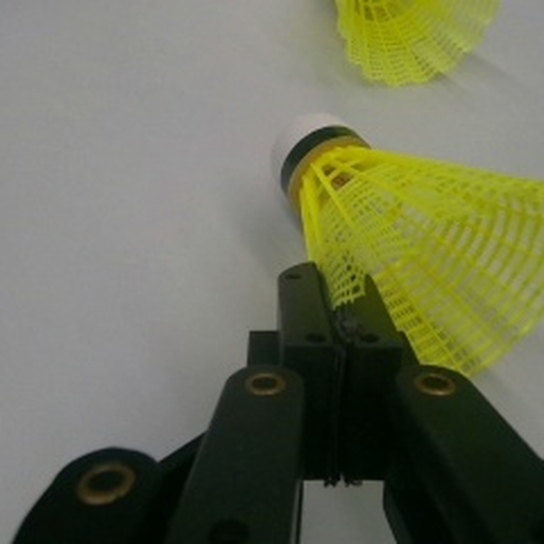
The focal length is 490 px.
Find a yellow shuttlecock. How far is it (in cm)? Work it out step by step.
Location: (409, 37)
Edge pixels: (347, 43), (479, 43)
Size in the image = 479 − 347 = 132 px
Actual size ≈ 5.3 cm
Depth = focal length × actual size / size in the image = 490 × 5.3 / 132 = 19.7 cm
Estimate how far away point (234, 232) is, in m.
0.15
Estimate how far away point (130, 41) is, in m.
0.21
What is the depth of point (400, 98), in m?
0.20
